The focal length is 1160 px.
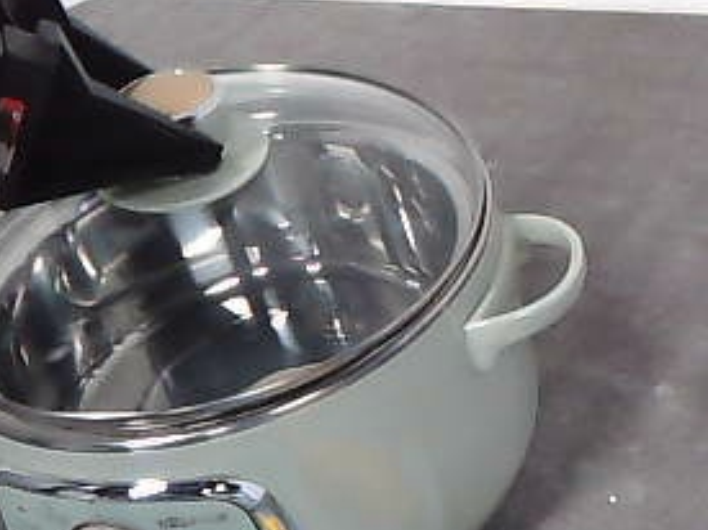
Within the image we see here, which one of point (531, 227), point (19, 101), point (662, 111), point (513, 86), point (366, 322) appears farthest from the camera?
point (513, 86)

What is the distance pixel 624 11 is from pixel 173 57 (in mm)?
363

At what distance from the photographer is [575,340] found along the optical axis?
582 millimetres

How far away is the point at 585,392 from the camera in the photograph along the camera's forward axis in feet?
1.806

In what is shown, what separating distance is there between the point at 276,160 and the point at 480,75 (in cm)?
30.6

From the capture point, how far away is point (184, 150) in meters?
0.441

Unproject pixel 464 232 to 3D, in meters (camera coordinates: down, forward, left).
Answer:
(-0.012, 0.449, -0.043)

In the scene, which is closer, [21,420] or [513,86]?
[21,420]

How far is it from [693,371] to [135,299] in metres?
0.266

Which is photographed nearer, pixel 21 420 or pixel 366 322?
pixel 21 420

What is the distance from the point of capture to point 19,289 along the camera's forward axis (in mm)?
509

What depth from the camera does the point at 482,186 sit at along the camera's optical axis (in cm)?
46.2

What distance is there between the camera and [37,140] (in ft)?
1.313

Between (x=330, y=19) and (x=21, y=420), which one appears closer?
(x=21, y=420)

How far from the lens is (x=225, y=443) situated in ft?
1.284

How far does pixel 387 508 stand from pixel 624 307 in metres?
0.220

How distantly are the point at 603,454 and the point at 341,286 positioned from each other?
149mm

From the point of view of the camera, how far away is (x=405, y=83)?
33.09 inches

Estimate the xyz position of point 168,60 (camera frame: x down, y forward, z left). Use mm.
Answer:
(-167, 967, 151)

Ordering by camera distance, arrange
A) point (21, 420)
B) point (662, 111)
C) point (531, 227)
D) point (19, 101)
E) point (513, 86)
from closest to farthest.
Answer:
point (19, 101), point (21, 420), point (531, 227), point (662, 111), point (513, 86)

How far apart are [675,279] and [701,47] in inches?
9.62

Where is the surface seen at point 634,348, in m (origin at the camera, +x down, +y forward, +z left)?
(0.041, 0.567, -0.138)

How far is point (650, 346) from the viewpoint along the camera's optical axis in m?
0.566
